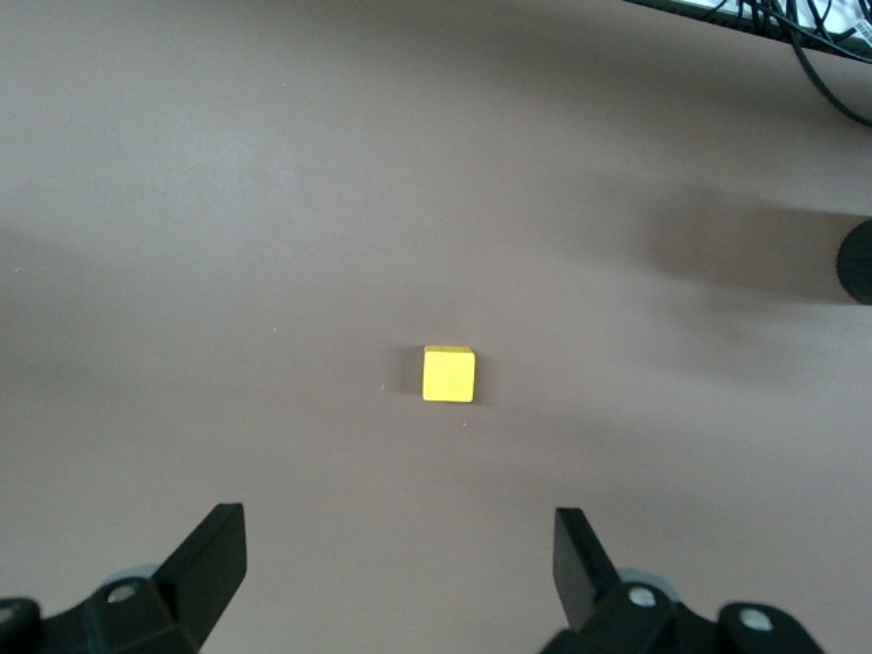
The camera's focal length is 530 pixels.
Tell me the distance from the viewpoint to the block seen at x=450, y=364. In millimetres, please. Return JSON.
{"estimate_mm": 521}
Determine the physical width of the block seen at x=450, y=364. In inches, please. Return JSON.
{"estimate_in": 2.0}
